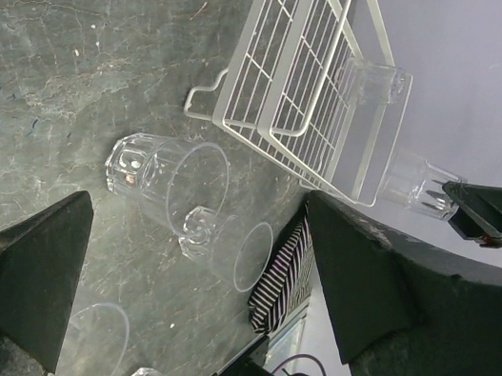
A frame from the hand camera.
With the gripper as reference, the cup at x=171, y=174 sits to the left.
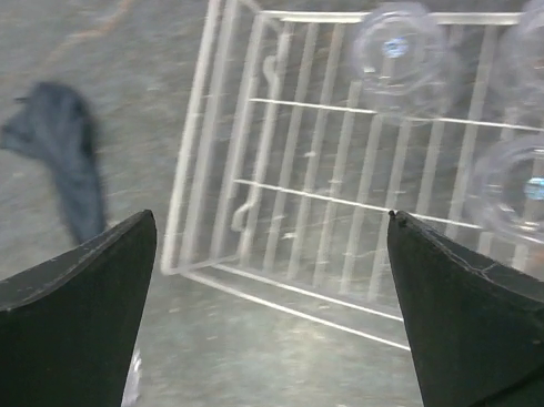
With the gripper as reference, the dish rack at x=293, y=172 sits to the right.
